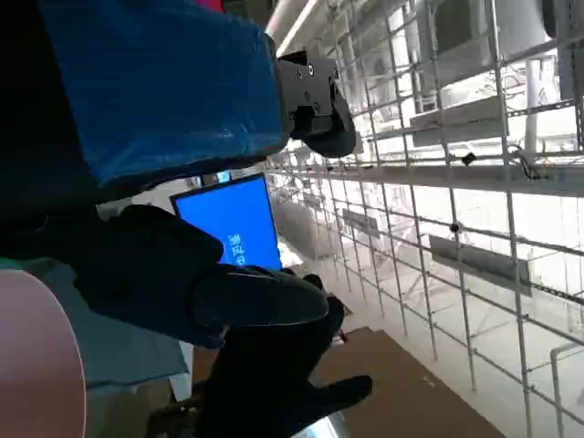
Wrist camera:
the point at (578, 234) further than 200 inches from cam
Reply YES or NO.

NO.

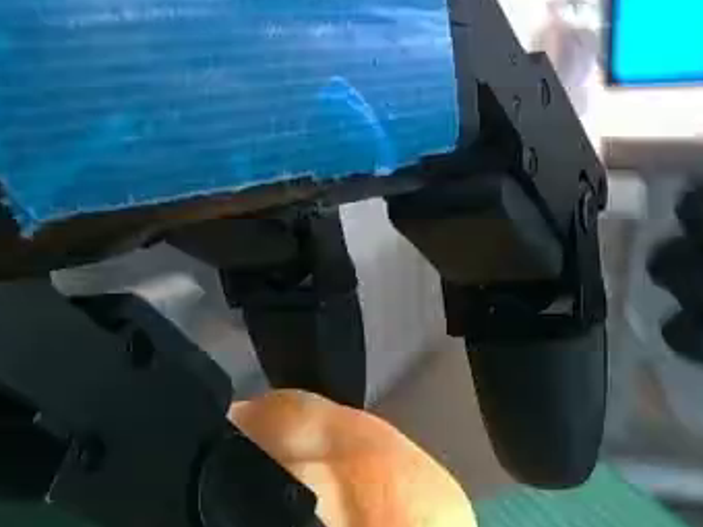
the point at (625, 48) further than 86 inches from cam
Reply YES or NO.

NO.

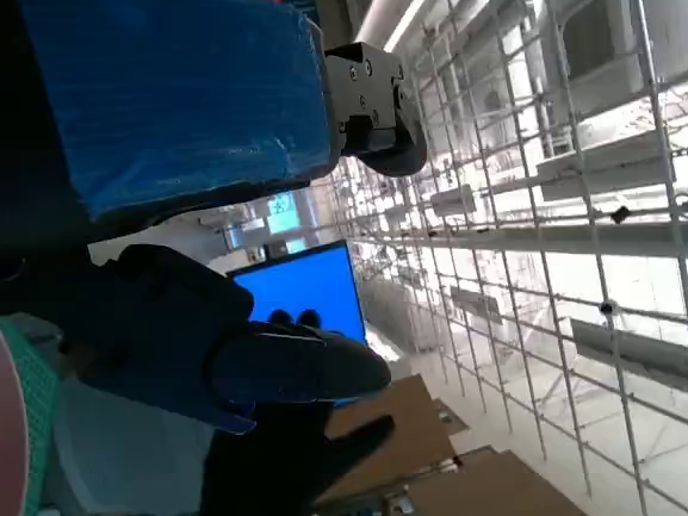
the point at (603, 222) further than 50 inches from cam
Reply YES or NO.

YES.

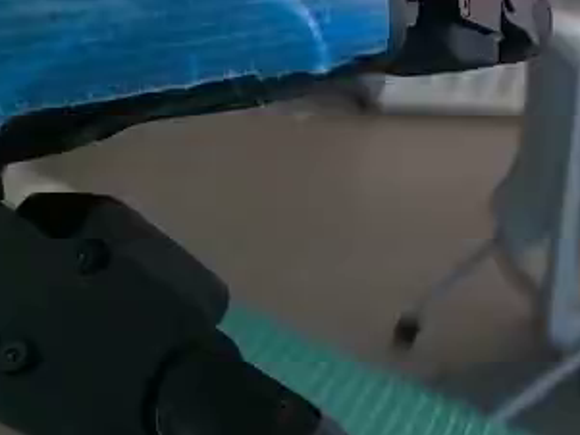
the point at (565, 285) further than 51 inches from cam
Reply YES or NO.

NO.

